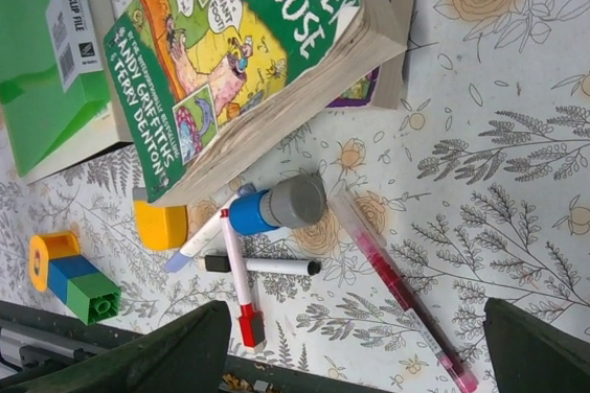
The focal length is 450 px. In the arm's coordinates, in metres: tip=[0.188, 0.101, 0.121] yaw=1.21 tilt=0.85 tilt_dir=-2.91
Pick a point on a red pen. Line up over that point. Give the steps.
Red pen: pixel (346, 211)
Going straight down, the gripper lands at: (476, 246)
Gap right in the picture ≈ -0.078 m
Gap up in the picture ≈ 0.017 m
Picture right, in the arm's axes = (cos(yaw), sin(yaw)) = (cos(1.21), sin(1.21)) = (0.353, 0.936)
Picture up, in the arm's axes = (-sin(yaw), cos(yaw)) = (-0.936, 0.353)
Move = gap right · picture right + gap up · picture up = -0.078 · (0.353, 0.936) + 0.017 · (-0.936, 0.353) = (-0.043, -0.067) m
Target = tip + move = (0.188, 0.101) + (-0.043, -0.067) = (0.145, 0.034) m
Distance to move = √((-0.043)² + (-0.067)²) = 0.080 m
Lined up before the move (within 0.02 m)? 0.080 ≥ 0.02, so no
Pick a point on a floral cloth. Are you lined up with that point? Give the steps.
Floral cloth: pixel (571, 178)
Going straight down, the gripper lands at: (476, 246)
Gap right in the picture ≈ 0.045 m
Gap up in the picture ≈ 0.038 m
Picture right, in the arm's axes = (cos(yaw), sin(yaw)) = (cos(1.21), sin(1.21)) = (0.353, 0.936)
Picture up, in the arm's axes = (-sin(yaw), cos(yaw)) = (-0.936, 0.353)
Move = gap right · picture right + gap up · picture up = 0.045 · (0.353, 0.936) + 0.038 · (-0.936, 0.353) = (-0.020, 0.056) m
Target = tip + move = (0.188, 0.101) + (-0.020, 0.056) = (0.168, 0.157) m
Distance to move = √((-0.020)² + 0.056²) = 0.059 m
Lined up (within 0.02 m)? 0.059 ≥ 0.02, so no
